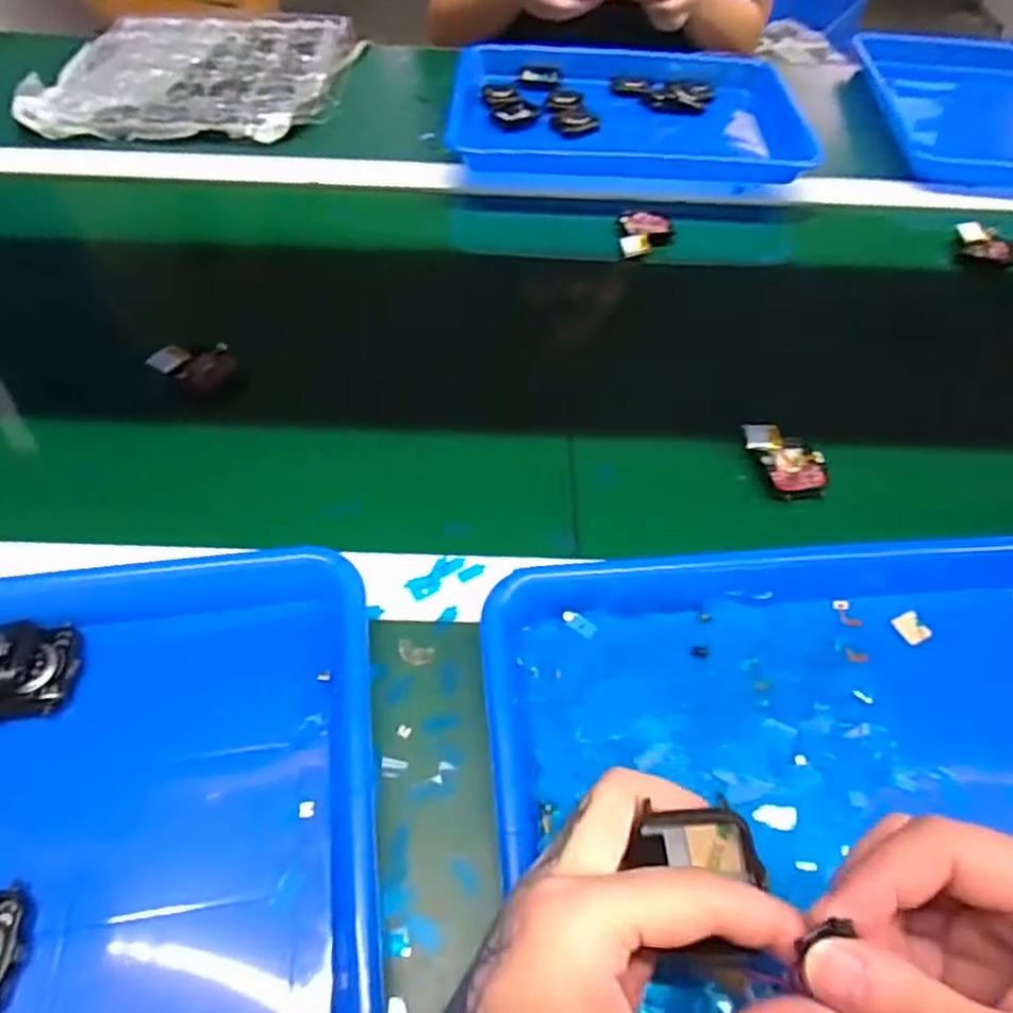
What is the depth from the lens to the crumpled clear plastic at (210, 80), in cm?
74.9
